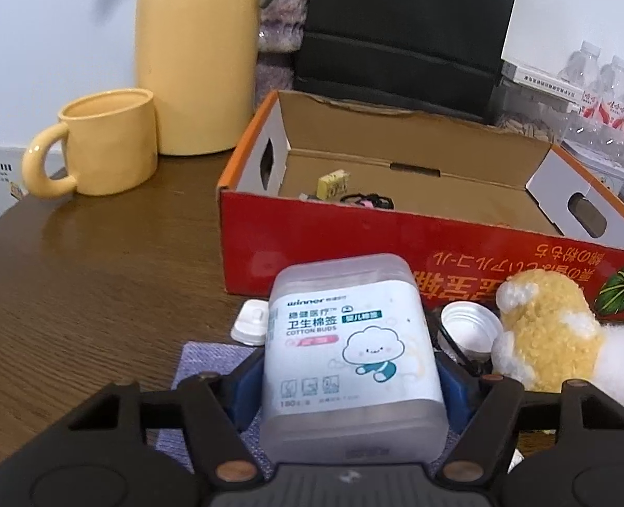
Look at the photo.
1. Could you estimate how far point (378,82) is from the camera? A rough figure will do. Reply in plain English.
I'd estimate 0.46 m.
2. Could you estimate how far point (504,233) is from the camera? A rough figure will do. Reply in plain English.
I'd estimate 0.19 m.
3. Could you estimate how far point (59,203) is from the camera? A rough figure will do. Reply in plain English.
I'd estimate 0.30 m.
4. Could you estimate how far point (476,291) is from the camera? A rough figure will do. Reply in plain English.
I'd estimate 0.22 m.
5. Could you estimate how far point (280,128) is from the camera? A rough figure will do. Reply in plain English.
I'd estimate 0.37 m.
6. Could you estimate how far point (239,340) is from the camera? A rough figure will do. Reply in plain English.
I'd estimate 0.20 m.
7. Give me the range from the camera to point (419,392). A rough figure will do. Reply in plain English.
That's 0.11 m.
